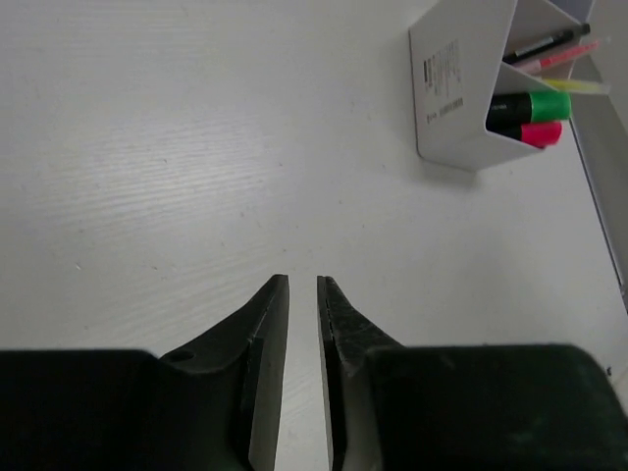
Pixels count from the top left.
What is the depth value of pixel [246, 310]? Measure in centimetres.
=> 10.4 centimetres
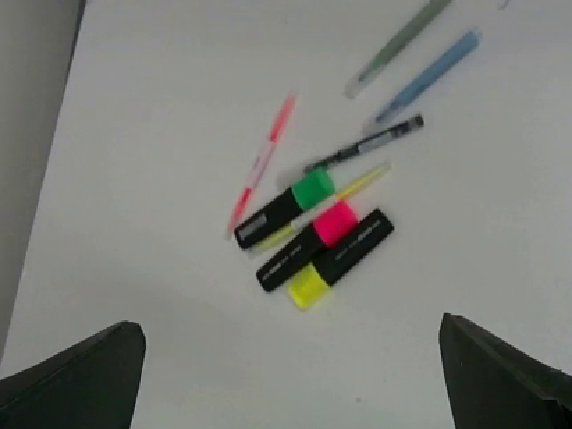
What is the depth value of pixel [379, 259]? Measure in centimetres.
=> 45.1 centimetres
